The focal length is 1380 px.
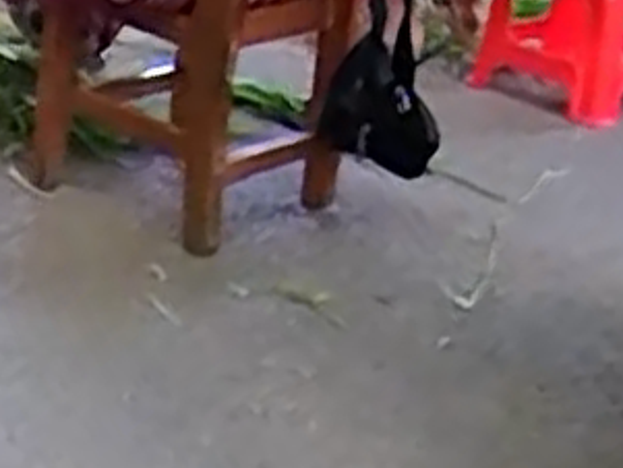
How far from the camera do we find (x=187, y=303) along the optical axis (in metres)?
1.680

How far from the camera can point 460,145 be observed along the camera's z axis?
2490 millimetres

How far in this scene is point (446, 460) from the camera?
1367mm

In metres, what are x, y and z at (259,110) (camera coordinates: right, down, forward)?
(-0.089, -0.211, 2.354)

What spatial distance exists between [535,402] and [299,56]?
4.698 ft

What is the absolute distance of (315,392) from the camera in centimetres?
148.8

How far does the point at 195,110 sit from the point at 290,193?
23.2 cm

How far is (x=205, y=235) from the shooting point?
178.9 cm

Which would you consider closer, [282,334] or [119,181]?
[282,334]

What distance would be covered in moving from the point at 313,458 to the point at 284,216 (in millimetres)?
651

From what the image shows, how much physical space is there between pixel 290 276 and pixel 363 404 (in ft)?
0.955

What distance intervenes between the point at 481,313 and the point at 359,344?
0.169 metres

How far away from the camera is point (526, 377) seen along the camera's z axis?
1.571m

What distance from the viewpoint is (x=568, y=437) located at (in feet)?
4.732

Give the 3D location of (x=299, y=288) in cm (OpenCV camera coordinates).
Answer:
(-1.5, 6.6, 168.9)

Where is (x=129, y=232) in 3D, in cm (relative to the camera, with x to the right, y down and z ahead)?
(-24.2, -0.2, 183.7)

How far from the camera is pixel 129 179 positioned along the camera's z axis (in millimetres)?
2006

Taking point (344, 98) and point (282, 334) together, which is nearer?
point (282, 334)

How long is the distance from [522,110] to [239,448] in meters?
1.455

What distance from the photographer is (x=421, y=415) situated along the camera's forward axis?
145.7 cm
